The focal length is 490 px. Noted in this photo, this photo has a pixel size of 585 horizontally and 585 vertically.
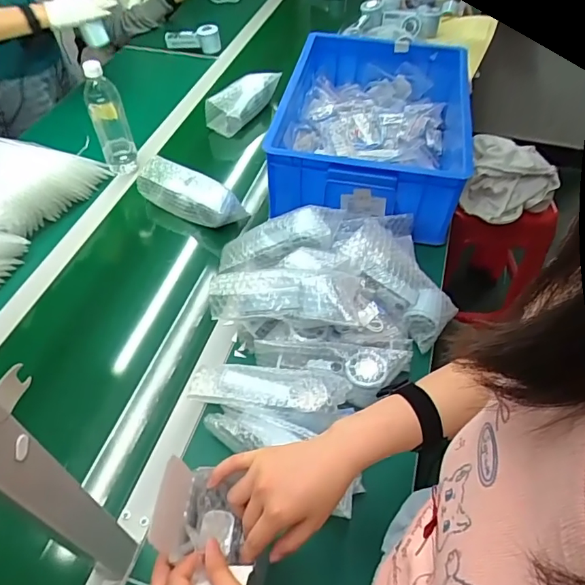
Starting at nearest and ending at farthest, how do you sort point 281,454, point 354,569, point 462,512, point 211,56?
point 462,512
point 281,454
point 354,569
point 211,56

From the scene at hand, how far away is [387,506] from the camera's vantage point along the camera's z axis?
60.5 centimetres

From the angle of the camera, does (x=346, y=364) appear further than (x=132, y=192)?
No

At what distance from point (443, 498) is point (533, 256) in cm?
112.3

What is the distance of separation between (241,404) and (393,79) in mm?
803

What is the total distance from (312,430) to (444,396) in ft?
0.68

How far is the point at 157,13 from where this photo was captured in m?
1.40

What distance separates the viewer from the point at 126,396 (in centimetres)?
123.8

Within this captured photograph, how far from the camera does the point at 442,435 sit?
456 mm

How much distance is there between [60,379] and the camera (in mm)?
1124

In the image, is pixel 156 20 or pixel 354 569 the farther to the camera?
pixel 156 20

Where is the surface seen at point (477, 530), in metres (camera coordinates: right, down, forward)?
(0.101, 0.130, 0.266)

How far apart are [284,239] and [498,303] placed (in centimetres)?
115.3

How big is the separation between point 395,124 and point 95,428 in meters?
0.98

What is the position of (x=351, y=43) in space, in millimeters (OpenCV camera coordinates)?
(124, -526, 1033)

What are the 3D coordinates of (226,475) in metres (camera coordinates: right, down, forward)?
(-0.059, 0.165, 0.443)

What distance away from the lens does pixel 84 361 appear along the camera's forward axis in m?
1.16

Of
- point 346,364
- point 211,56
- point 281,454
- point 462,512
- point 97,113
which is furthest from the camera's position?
point 211,56

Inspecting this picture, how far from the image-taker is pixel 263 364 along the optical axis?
27.23 inches

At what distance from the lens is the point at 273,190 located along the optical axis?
34.68 inches

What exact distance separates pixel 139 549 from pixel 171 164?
651mm

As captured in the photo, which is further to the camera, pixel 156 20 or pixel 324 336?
pixel 156 20

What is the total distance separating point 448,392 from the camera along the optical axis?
472 mm
